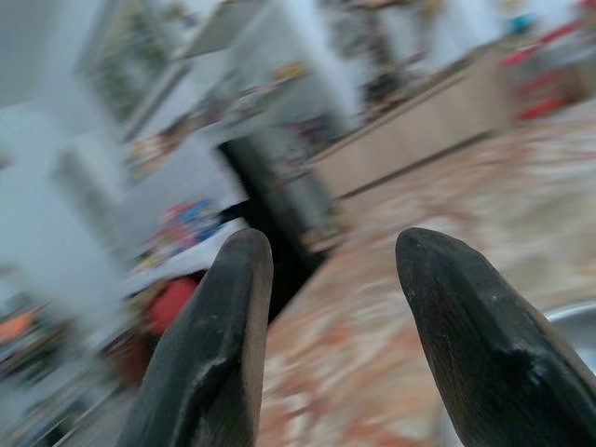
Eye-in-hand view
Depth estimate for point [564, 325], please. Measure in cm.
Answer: ~25.9 centimetres
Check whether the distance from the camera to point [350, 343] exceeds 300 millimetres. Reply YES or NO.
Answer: YES
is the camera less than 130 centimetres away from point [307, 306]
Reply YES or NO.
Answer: YES
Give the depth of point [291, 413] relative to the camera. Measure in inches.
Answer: ~14.6 inches
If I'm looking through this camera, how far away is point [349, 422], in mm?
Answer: ~317 millimetres
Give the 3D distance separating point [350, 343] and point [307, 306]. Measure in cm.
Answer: ~17.8 centimetres
